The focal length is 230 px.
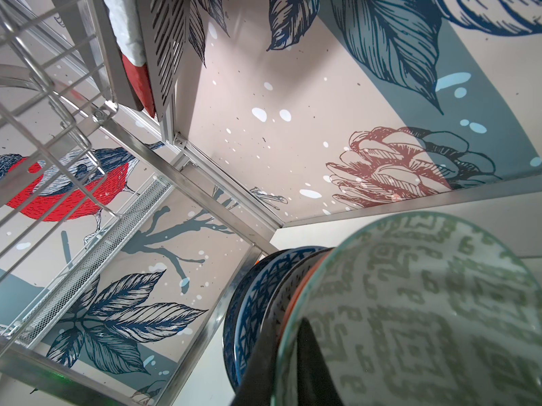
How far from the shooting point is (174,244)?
0.688 m

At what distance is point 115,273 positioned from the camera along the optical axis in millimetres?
633

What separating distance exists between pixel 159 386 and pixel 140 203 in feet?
1.485

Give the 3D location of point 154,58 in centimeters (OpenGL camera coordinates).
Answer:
(-10.1, 11.9, -20.6)

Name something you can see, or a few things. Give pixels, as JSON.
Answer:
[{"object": "grey-green patterned bowl", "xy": [437, 317]}, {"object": "blue triangle bowl", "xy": [258, 298]}]

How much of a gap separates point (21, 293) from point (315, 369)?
2.572 ft

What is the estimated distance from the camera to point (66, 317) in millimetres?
590

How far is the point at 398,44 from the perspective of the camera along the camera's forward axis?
0.214 metres

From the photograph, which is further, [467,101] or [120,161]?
[120,161]

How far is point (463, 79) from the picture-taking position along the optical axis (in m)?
0.201

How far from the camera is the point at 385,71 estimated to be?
0.239 meters

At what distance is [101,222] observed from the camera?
636mm

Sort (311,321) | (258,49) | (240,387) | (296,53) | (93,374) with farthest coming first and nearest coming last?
(93,374)
(258,49)
(296,53)
(311,321)
(240,387)

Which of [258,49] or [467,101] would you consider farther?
[258,49]

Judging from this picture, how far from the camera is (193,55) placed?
411 mm

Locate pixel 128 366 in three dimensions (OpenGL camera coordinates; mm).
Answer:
(-358, -389, -613)

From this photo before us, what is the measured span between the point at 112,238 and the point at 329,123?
58.6 centimetres

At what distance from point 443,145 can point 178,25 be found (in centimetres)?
32.4
